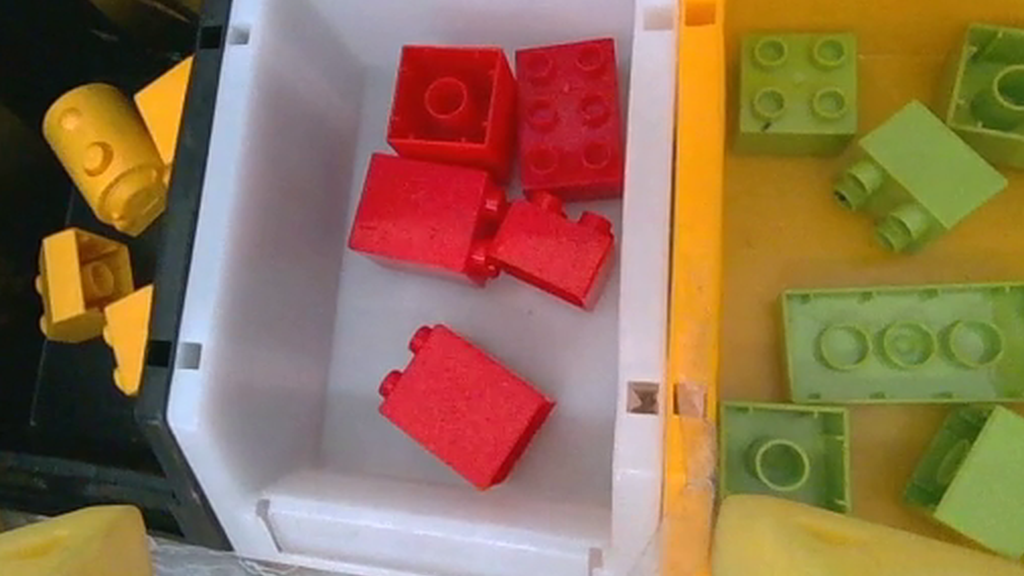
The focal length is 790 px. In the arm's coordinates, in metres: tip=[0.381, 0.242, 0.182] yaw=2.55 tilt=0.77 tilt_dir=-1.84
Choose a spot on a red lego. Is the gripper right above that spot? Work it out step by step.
Red lego: at (457, 400)
Going straight down, the gripper lands at: (586, 493)
Error right in the image ≈ -0.031 m
Error up in the image ≈ 0.027 m
Image right, in the arm's axes = (cos(yaw), sin(yaw)) = (cos(2.55), sin(2.55)) = (-0.830, 0.558)
Image up, in the arm's axes = (-sin(yaw), cos(yaw)) = (-0.558, -0.830)
Move = error right × image right + error up × image up = -0.031 × (-0.830, 0.558) + 0.027 × (-0.558, -0.830) = (0.011, -0.040) m
New position = tip + move = (0.381, 0.242) + (0.011, -0.040) = (0.392, 0.202) m
Length of the move = √(0.011² + (-0.040)²) = 0.041 m
Lined up (within 0.02 m)? 0.041 ≥ 0.02, so no
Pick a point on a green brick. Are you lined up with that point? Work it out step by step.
Green brick: at (913, 177)
Going straight down, the gripper lands at: (586, 493)
Error right in the image ≈ 0.093 m
Error up in the image ≈ 0.078 m
Image right, in the arm's axes = (cos(yaw), sin(yaw)) = (cos(2.55), sin(2.55)) = (-0.830, 0.558)
Image up, in the arm's axes = (-sin(yaw), cos(yaw)) = (-0.558, -0.830)
Move = error right × image right + error up × image up = 0.093 × (-0.830, 0.558) + 0.078 × (-0.558, -0.830) = (-0.121, -0.013) m
New position = tip + move = (0.381, 0.242) + (-0.121, -0.013) = (0.260, 0.229) m
Length of the move = √((-0.121)² + (-0.013)²) = 0.122 m
Lined up (within 0.02 m)? 0.122 ≥ 0.02, so no
